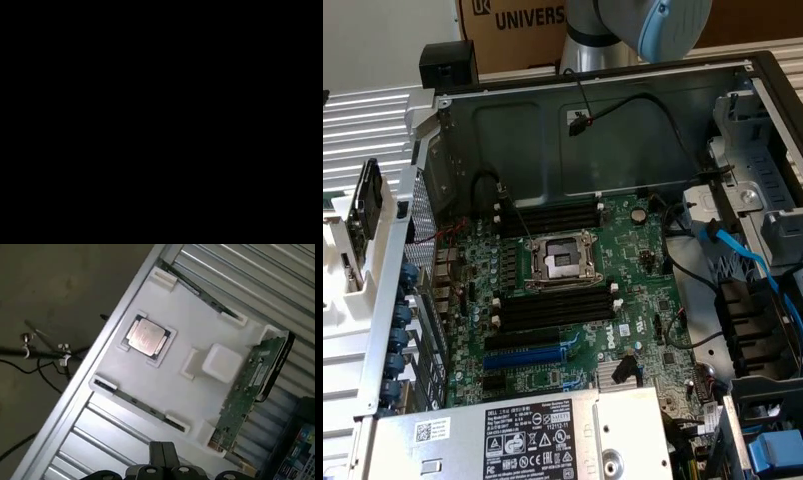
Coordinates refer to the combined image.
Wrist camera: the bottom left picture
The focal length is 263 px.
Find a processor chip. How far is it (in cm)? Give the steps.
Position in the image: (149, 338)
Opposite edges: (130, 328), (163, 346)
Apparent size = √((163 - 130)² + (346 - 328)²) = 38 px
True size ≈ 5.1 cm
Distance from the camera = focal length × true size / apparent size = 263 × 5.1 / 38 = 35.3 cm
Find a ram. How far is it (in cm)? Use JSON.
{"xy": [138, 403], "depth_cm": 34.6}
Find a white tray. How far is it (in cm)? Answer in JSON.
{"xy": [196, 321], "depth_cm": 37.1}
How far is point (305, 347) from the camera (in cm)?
37.7
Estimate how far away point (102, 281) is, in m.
1.264
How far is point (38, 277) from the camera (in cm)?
127.4
